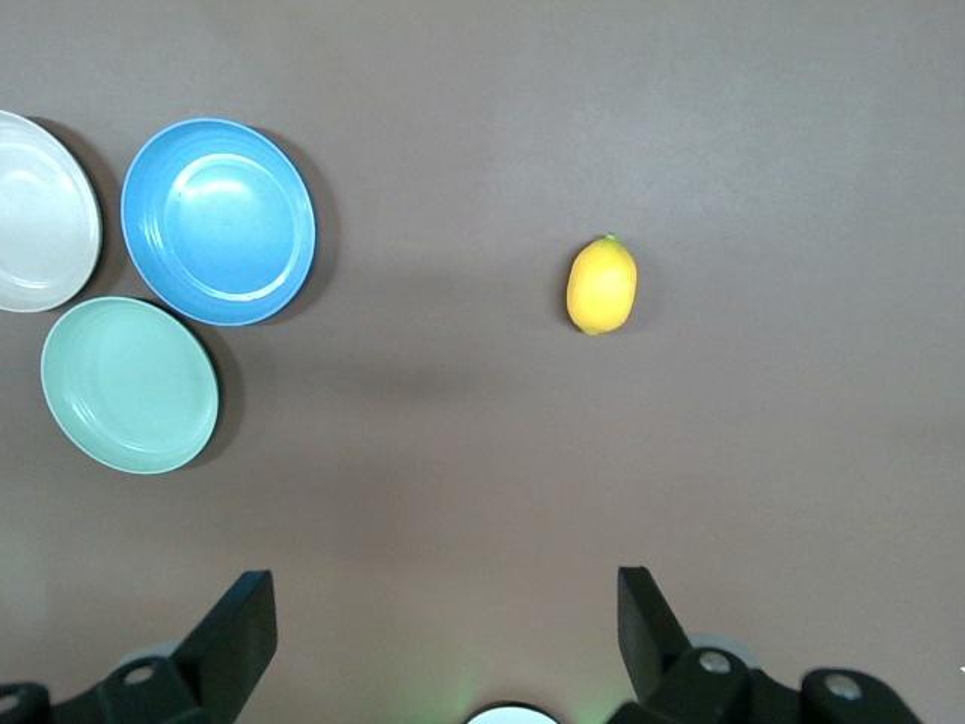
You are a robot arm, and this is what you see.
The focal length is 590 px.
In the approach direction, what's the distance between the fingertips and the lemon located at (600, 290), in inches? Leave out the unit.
14.4
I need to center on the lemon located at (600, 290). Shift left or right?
right
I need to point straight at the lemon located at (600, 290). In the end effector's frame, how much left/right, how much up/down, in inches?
4.6 right and 3.3 up
